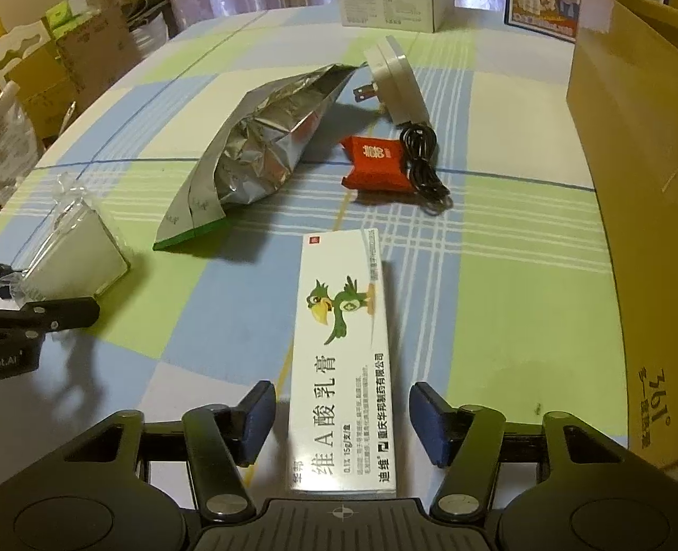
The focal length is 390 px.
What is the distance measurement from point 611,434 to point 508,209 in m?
0.149

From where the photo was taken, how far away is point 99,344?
20.7cm

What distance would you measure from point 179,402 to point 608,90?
31.9cm

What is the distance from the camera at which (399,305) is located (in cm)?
20.0

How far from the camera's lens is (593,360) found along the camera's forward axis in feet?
0.542

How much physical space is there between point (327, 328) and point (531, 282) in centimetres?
11.7

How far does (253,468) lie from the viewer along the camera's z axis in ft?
0.513

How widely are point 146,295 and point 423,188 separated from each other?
0.603ft

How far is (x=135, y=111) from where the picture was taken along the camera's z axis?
404 mm

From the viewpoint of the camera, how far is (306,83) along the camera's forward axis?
25.4 cm

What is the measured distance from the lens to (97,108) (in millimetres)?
444

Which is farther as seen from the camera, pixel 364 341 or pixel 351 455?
pixel 364 341

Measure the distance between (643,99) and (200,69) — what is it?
489 mm

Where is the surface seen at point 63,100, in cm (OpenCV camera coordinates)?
(-80.3, -52.5, 87.2)

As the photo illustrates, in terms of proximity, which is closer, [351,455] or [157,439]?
[157,439]

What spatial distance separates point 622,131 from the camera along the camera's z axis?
0.180 metres

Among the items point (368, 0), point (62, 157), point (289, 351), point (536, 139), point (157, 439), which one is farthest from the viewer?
point (368, 0)

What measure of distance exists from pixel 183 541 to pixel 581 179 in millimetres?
304

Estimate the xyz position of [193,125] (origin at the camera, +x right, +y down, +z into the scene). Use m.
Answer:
(-0.142, -0.149, 0.352)

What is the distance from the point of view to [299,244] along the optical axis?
236mm

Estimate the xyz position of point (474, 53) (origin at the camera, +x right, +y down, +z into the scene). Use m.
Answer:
(0.154, -0.257, 0.386)

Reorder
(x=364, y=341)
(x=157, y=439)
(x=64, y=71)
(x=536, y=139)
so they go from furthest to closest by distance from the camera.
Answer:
(x=64, y=71)
(x=536, y=139)
(x=364, y=341)
(x=157, y=439)

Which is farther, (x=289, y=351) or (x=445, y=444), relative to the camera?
(x=289, y=351)
